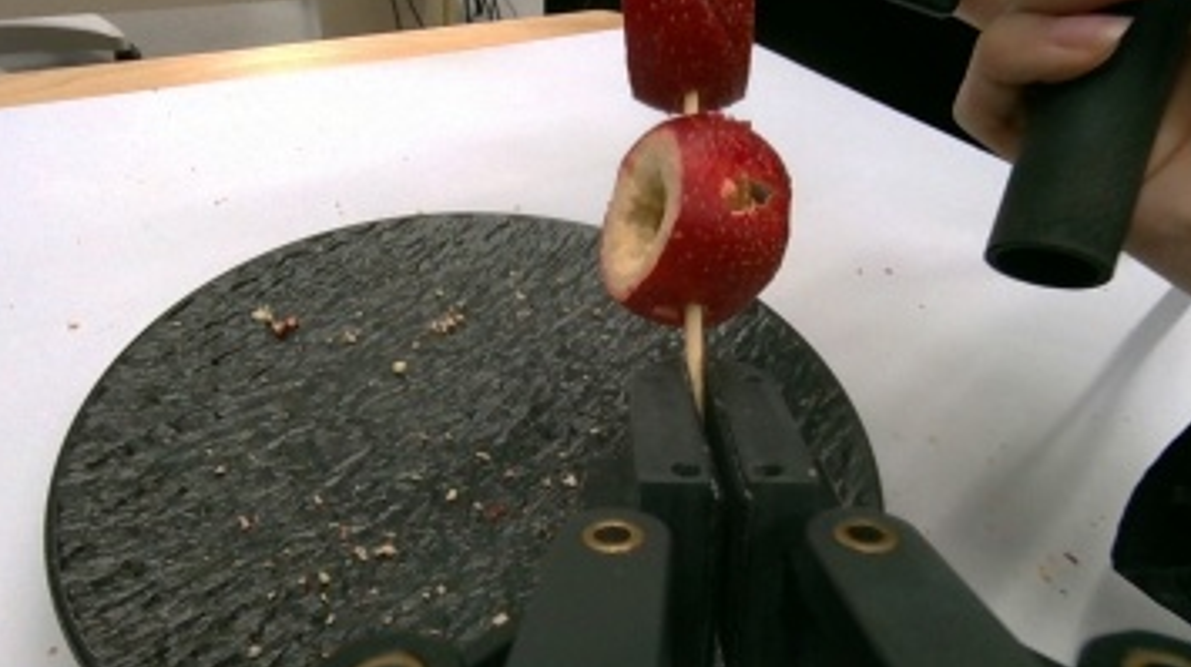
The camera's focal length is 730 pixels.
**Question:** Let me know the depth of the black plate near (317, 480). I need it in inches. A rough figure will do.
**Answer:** About 7 inches

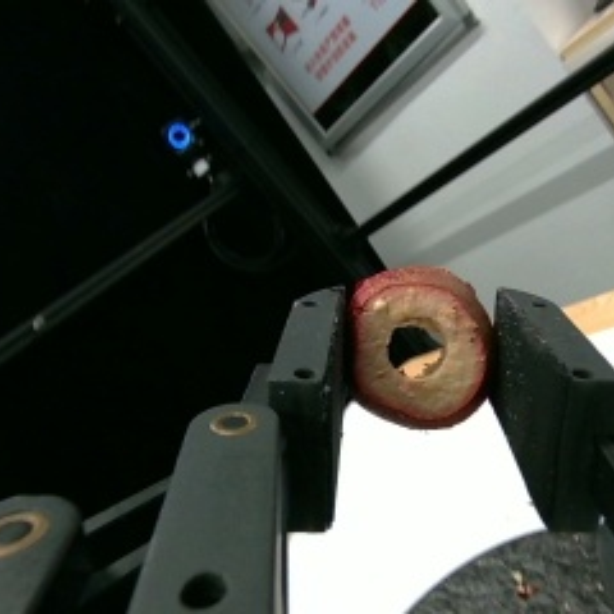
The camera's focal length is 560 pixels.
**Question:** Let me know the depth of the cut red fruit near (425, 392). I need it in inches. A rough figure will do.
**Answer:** About 4 inches

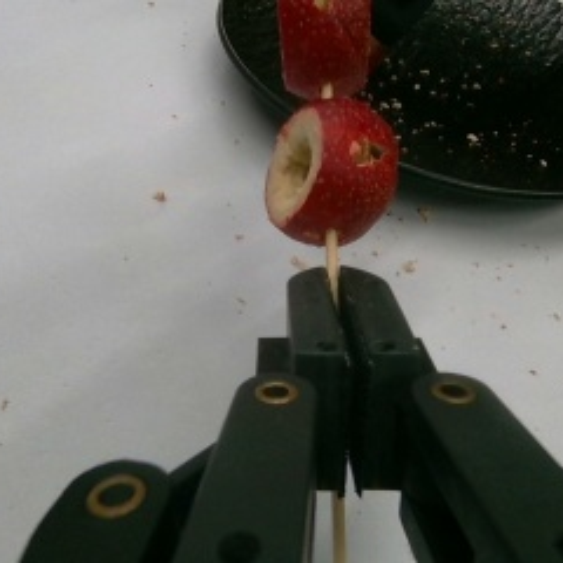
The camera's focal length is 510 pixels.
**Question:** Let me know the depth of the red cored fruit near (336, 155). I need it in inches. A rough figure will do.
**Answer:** About 3 inches

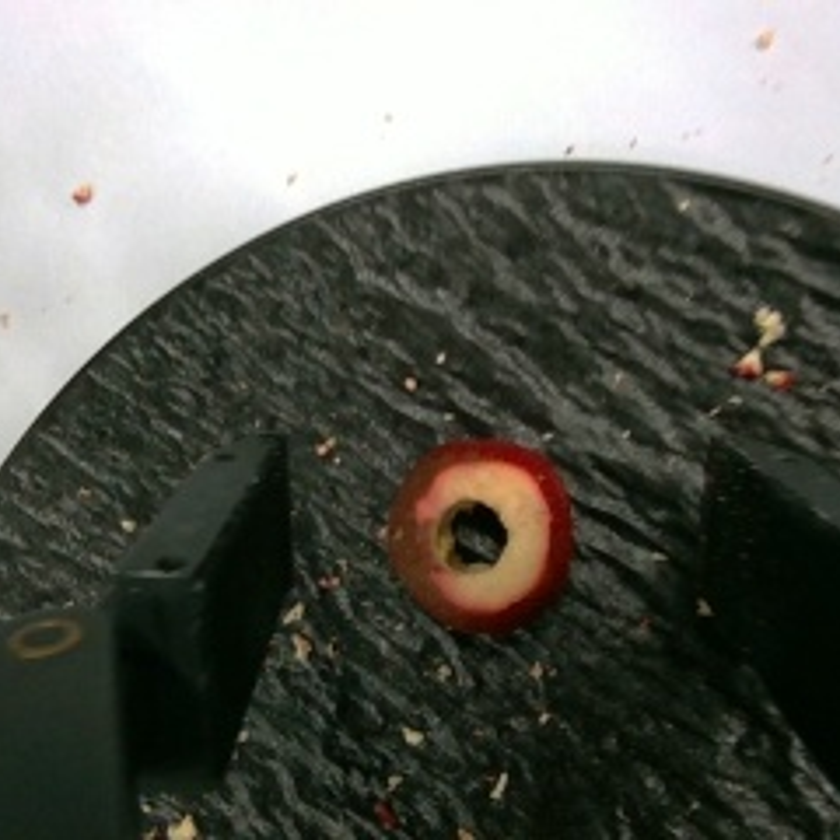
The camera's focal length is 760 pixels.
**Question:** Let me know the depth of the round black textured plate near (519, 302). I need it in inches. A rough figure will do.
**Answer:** About 5 inches

